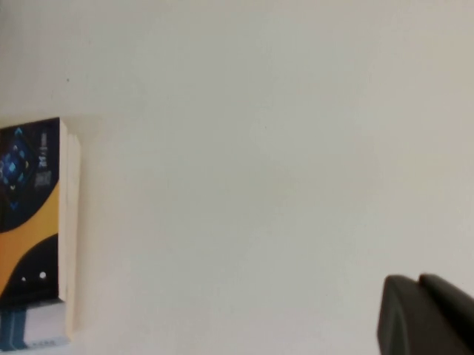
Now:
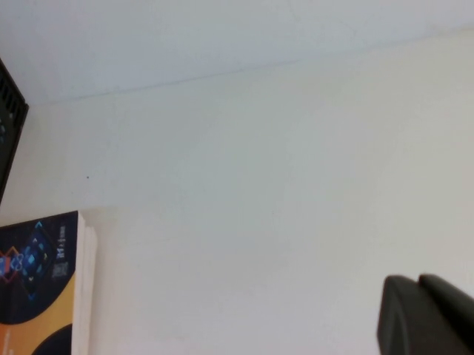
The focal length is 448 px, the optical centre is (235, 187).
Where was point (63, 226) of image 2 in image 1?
[44, 133]
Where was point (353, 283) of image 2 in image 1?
[344, 201]
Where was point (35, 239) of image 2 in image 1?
[15, 147]
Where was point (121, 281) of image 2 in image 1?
[107, 192]
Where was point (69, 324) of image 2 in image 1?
[56, 234]
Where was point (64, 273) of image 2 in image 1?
[47, 182]
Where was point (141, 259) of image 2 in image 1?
[128, 170]
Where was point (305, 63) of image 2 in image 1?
out of view
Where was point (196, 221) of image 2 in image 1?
[185, 133]
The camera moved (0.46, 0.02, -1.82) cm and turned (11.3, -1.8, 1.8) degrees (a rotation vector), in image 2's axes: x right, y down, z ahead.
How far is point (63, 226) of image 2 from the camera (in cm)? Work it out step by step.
Same point in image 1: (44, 133)
Lens distortion: small
With the camera's turn undone = (44, 133) rotated by (-11.3, 1.8, -1.8) degrees = (61, 228)
Shift in x = 61 - 63 = -2 px, too small to triangulate
Estimated depth ≈ 44.0 cm
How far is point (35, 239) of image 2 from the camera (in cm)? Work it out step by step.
Same point in image 1: (15, 147)
Lens distortion: small
With the camera's turn undone = (15, 147) rotated by (-11.3, 1.8, -1.8) degrees = (32, 242)
Shift in x = 32 - 35 = -3 px, too small to triangulate
Estimated depth ≈ 43.4 cm
